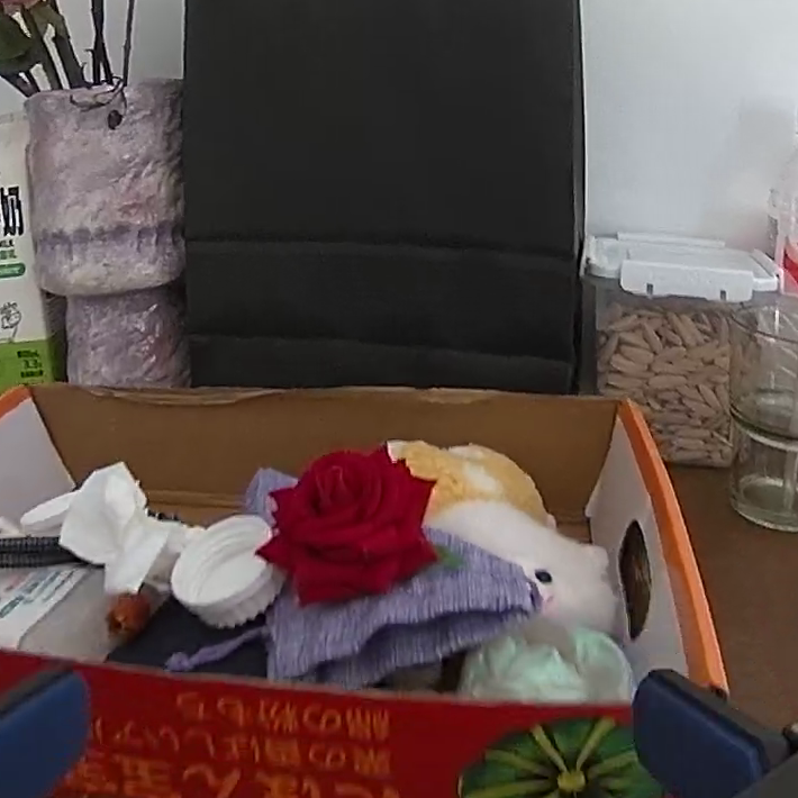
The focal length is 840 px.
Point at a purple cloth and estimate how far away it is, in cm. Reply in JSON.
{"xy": [395, 620], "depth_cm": 24.5}
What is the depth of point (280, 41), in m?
0.465
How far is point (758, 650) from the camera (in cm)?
32.7
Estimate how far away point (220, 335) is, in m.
0.549
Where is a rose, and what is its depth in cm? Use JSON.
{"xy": [355, 525], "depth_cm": 26.4}
